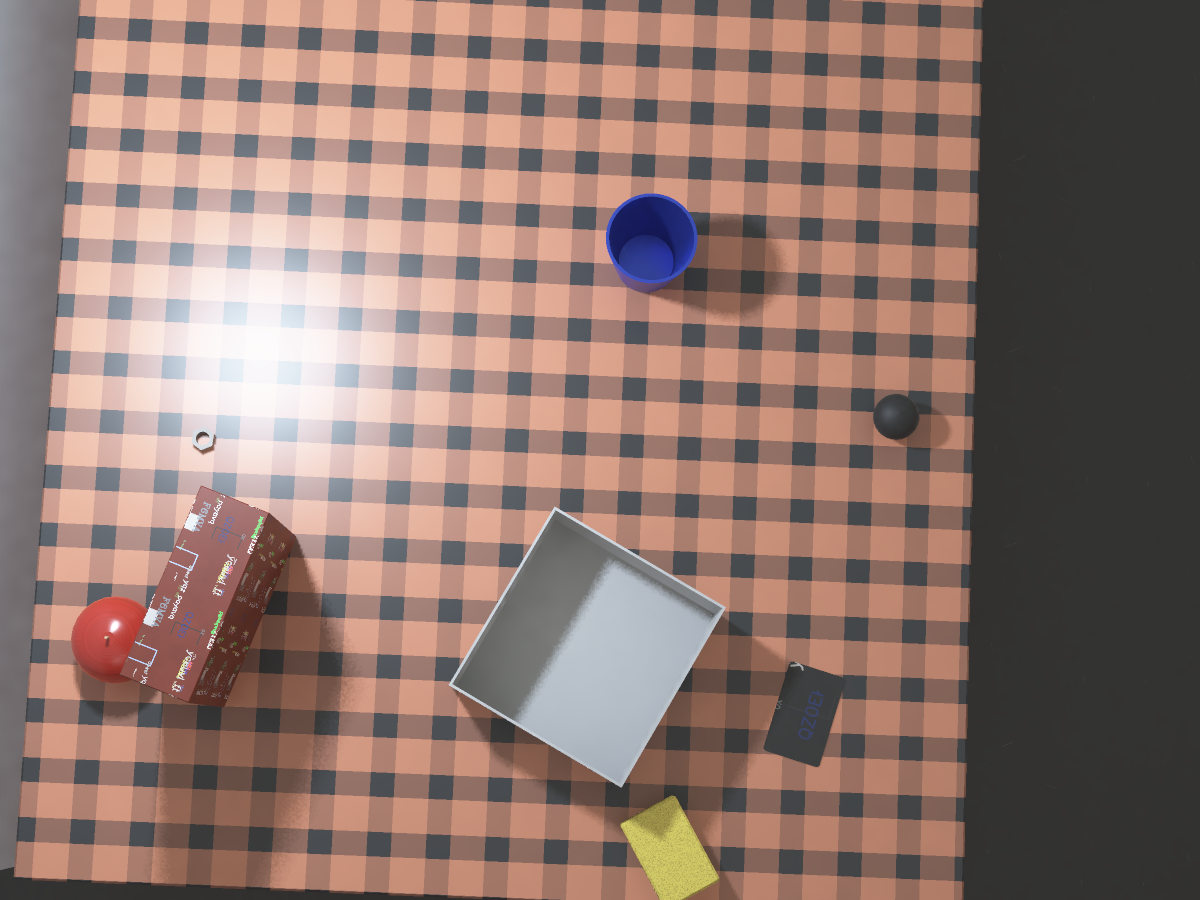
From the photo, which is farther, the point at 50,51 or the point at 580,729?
the point at 50,51

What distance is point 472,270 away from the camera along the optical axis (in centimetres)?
214.0

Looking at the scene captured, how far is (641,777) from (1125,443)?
121.5 cm

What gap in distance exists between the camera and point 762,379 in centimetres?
213.5

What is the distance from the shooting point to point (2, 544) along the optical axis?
7.477 ft

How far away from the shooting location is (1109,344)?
3069 millimetres

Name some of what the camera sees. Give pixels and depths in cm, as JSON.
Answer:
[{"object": "box", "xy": [209, 600], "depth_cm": 187.8}, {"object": "ball", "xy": [896, 416], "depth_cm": 209.1}]

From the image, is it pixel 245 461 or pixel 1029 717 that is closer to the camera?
pixel 245 461

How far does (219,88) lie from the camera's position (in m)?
2.16

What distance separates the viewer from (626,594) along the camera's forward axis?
2102 mm

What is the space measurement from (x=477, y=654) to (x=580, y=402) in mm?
253

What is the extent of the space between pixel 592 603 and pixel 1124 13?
1.46 metres

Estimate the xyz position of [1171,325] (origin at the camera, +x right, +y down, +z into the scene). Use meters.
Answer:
(0.772, -0.168, 3.075)

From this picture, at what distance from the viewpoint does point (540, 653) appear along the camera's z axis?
2093 mm

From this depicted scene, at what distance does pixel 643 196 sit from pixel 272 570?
473mm

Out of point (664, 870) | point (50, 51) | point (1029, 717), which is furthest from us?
point (1029, 717)

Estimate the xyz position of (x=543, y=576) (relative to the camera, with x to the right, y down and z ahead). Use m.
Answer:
(-0.052, 0.117, 2.102)

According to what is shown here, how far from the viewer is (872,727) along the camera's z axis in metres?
2.10
